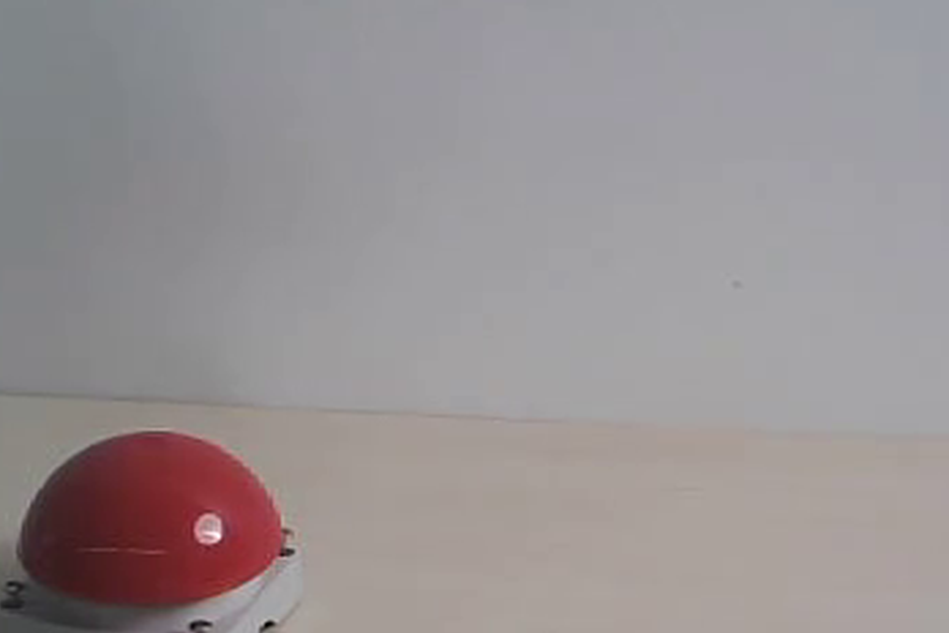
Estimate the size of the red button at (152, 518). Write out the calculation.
Physical size: about 8.6 cm
Opposite edges: (25, 518), (279, 518)
Apparent size = 279 - 25 = 254 px
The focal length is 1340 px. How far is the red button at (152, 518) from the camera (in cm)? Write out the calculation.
Depth = focal length * physical size / apparent size = 1340 * 8.6 / 254 = 45.4 cm
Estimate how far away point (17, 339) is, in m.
0.682
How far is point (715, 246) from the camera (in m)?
0.650
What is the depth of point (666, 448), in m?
0.679
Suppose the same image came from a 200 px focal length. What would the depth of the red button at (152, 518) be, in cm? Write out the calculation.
Depth = focal length * physical size / apparent size = 200 * 8.6 / 254 = 6.8 cm
